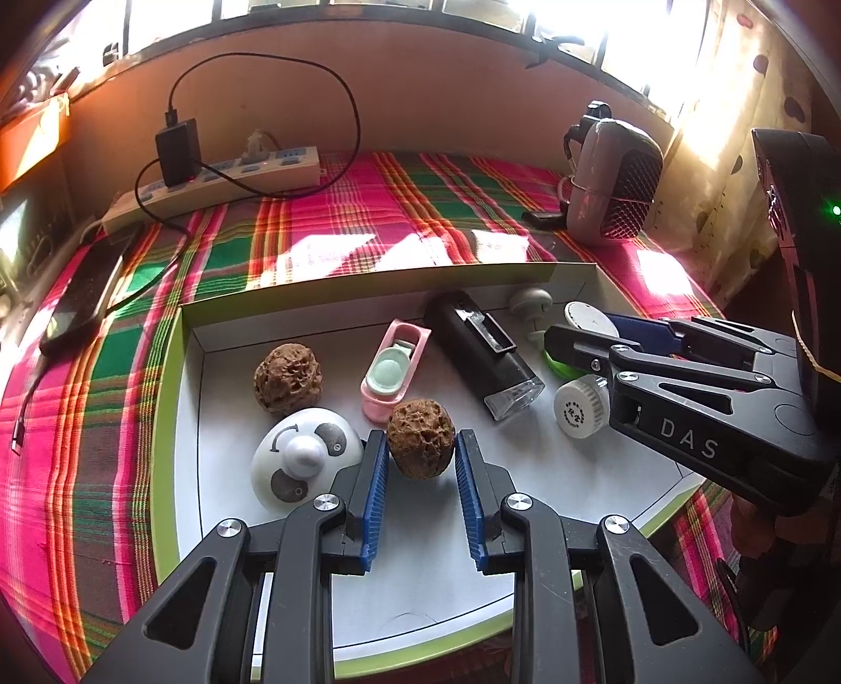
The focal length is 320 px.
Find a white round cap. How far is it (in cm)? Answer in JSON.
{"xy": [582, 402], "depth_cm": 12.9}
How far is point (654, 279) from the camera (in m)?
0.270
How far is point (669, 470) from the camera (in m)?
0.135
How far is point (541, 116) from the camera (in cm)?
36.5
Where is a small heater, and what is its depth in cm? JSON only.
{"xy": [608, 198], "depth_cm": 22.3}
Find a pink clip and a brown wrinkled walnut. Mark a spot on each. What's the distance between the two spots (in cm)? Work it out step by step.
Pink clip: pixel (387, 381), depth ~ 12.3 cm
Brown wrinkled walnut: pixel (421, 433), depth ~ 10.9 cm
Gap in the image plane ~ 2.1 cm
Depth gap = 12.3 - 10.9 = 1.4 cm
Distance = sqrt(gap in the image plane**2 + depth gap**2) = sqrt(2.1**2 + 1.4**2) = 2.5 cm
